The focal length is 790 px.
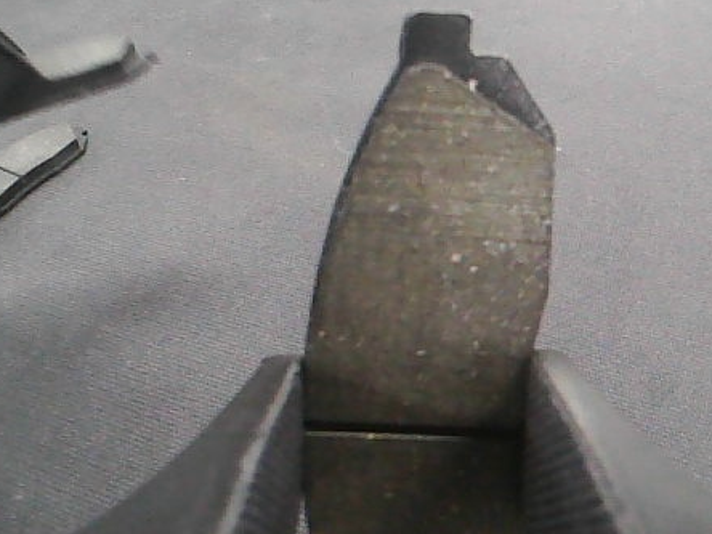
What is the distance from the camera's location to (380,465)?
0.120 metres

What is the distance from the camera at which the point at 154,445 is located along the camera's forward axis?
0.380 metres

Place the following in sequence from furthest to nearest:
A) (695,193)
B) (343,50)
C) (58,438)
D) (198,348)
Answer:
(343,50), (695,193), (198,348), (58,438)

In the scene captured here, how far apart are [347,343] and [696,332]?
0.331 meters

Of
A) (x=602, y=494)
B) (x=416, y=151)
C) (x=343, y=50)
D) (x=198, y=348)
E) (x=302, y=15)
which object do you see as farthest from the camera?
(x=302, y=15)

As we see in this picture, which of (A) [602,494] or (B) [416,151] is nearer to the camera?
(A) [602,494]

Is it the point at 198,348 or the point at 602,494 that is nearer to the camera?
the point at 602,494

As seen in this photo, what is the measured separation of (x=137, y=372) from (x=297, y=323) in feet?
0.269

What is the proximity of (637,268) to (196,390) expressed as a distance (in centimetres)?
24.2

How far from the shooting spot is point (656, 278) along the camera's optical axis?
422mm

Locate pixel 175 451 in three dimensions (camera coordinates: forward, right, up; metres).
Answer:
(0.375, -0.081, -0.083)

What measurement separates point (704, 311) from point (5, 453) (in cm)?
34.8

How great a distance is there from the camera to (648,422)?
364mm

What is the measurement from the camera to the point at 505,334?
0.379 feet

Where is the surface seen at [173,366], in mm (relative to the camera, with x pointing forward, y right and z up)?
(409, -91, -49)

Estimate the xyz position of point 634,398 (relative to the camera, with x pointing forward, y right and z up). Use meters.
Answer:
(0.373, 0.132, -0.062)

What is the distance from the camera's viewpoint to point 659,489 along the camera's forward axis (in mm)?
80

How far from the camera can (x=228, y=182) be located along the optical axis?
0.503 metres

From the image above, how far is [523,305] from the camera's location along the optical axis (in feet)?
0.379

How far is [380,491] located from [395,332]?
2.4 centimetres

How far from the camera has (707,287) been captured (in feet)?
1.362

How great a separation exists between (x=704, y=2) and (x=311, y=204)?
390 millimetres

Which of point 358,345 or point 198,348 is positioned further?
point 198,348
